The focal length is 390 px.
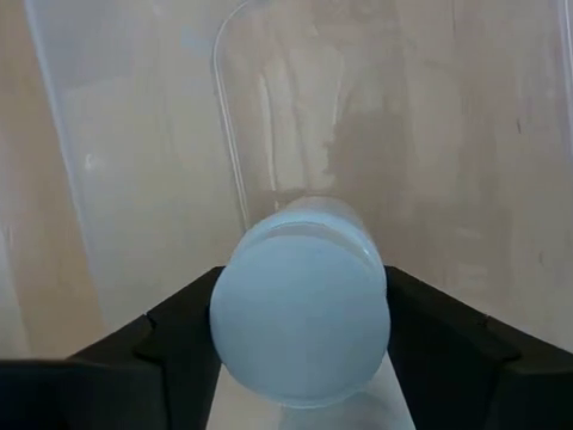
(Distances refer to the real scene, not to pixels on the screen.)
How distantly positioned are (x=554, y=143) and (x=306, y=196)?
0.283 ft

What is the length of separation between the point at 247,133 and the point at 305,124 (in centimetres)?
2.3

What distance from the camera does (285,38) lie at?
145 mm

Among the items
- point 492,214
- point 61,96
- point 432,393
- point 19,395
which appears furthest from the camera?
point 61,96

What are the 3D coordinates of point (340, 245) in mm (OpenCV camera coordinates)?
(11, 6, 80)

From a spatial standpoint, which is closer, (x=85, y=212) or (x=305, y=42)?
(x=305, y=42)

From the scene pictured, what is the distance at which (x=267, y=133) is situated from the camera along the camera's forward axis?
15.0 centimetres

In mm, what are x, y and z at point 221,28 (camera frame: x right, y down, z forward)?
(-25, -72, 149)

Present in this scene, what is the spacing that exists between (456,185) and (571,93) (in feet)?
0.149

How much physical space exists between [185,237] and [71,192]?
58mm

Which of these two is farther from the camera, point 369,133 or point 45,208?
point 45,208

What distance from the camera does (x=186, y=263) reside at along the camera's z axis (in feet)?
0.535

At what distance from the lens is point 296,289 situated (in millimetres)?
81

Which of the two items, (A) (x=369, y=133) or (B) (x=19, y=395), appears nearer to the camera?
(B) (x=19, y=395)

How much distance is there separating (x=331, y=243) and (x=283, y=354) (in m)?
0.026

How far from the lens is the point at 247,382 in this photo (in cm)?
8.4

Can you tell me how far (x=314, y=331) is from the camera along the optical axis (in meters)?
0.081

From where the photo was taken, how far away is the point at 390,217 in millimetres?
146

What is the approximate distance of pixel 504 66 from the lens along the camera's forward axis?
0.438 ft

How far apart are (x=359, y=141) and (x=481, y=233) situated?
0.055m

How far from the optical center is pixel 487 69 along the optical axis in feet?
0.441

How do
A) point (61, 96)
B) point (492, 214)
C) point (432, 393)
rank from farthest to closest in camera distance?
point (61, 96) > point (492, 214) > point (432, 393)

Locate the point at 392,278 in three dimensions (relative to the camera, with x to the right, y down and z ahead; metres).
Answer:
(0.026, 0.016, 0.097)
